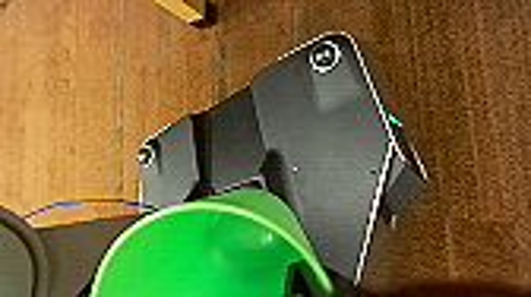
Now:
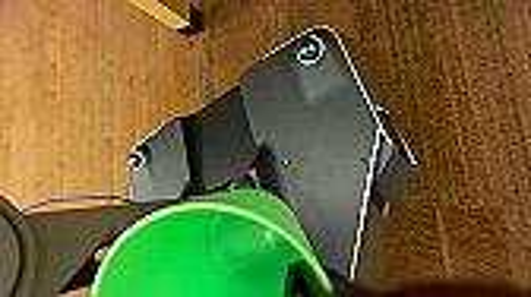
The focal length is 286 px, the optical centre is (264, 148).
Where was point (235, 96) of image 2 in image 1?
[247, 97]
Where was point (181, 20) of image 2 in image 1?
[195, 14]
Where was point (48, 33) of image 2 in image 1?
[63, 19]
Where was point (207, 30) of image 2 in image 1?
[220, 23]
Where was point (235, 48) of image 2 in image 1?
[248, 44]
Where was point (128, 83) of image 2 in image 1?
[140, 74]
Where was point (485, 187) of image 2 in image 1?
[497, 201]
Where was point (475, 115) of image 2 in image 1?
[493, 127]
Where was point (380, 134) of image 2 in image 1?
[393, 148]
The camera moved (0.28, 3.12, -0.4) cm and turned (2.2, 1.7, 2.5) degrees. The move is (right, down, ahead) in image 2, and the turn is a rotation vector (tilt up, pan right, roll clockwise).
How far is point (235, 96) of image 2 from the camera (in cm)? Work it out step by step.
Match in image 1: (247, 97)
Lens distortion: small
With the camera's turn undone = (247, 97) rotated by (-2.2, -1.7, -2.5) degrees = (237, 109)
Shift in y = 109 - 96 = 13 px
Pixels from centre = 109 - 148 = -39 px
Depth = (focal length * move down - pixels from centre * move ahead) / shift = (286 * 3.12 - (-39) * (-0.4)) / 13 = (892.32 - 15.6) / 13 = 876.72 / 13 = 67.4 cm
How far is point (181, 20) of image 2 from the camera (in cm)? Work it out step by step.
Match in image 1: (195, 14)
Lens distortion: small
With the camera's turn undone = (195, 14) rotated by (-2.2, -1.7, -2.5) degrees = (182, 29)
Shift in y = 29 - 20 = 9 px, too small to triangulate
Depth ≈ 97.3 cm
